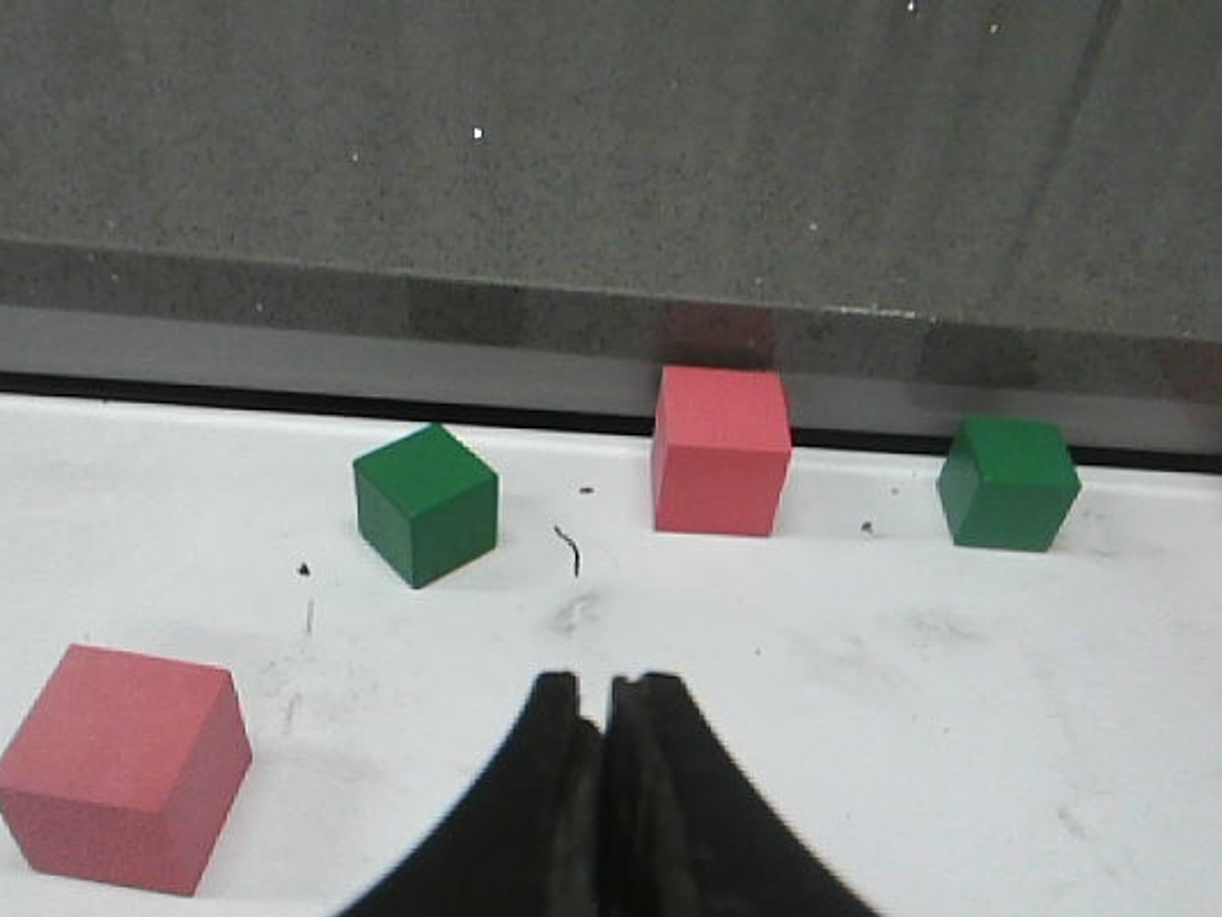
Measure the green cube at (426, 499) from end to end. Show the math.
Actual size ~ 6.3 cm
Endpoints: (397, 441), (459, 564)
Size in the image = sqrt((459 - 397)**2 + (564 - 441)**2) = 138 px
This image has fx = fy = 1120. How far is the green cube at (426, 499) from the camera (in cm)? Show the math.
Depth = focal length * actual size / size in the image = 1120 * 6.3 / 138 = 51.1 cm
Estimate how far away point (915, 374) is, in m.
0.577
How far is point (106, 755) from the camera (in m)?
0.376
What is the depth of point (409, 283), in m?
0.538
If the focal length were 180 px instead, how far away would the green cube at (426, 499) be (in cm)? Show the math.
Depth = focal length * actual size / size in the image = 180 * 6.3 / 138 = 8.2 cm
